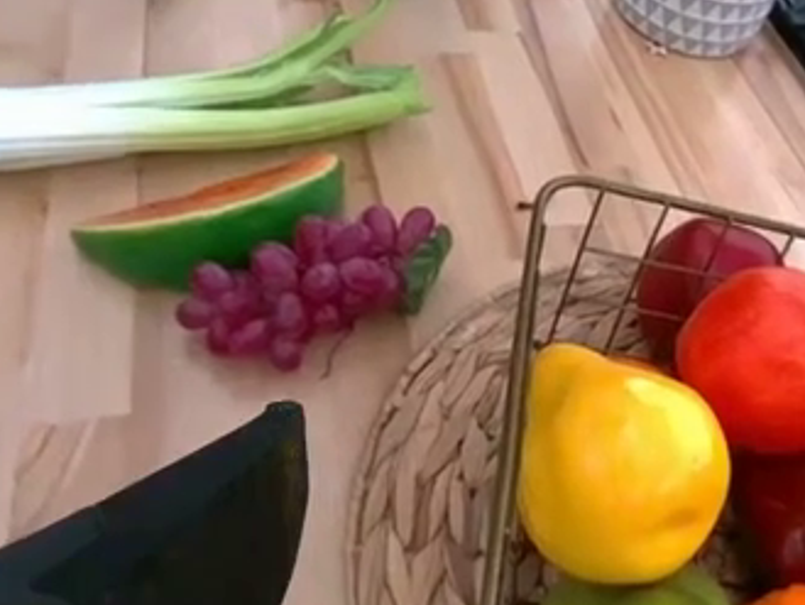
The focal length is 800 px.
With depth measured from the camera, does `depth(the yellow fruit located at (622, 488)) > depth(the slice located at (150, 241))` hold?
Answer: no
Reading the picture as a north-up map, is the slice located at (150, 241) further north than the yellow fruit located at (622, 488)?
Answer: yes
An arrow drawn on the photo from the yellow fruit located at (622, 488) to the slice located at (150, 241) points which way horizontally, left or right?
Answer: left
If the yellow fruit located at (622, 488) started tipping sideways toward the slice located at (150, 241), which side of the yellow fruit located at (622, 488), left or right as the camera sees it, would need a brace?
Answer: left
